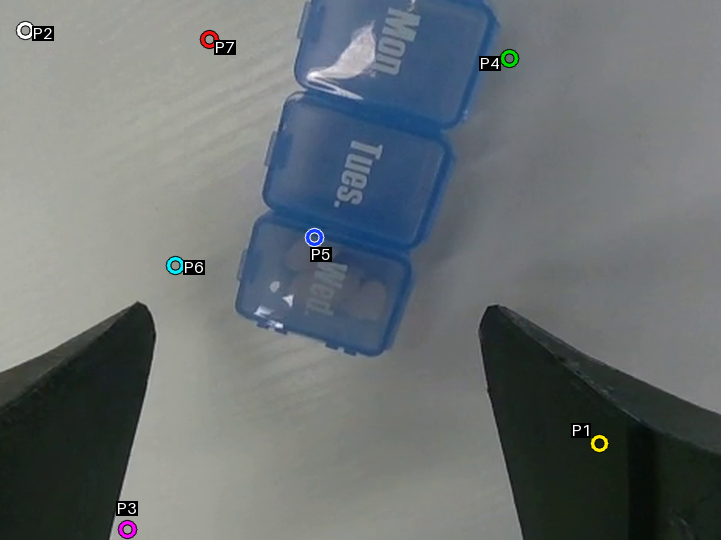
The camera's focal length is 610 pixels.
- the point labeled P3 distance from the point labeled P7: 16 cm
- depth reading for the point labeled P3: 20 cm
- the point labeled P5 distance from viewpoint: 14 cm
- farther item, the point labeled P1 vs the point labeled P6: The point labeled P6
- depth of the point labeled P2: 15 cm
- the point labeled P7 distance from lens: 15 cm
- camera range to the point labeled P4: 15 cm
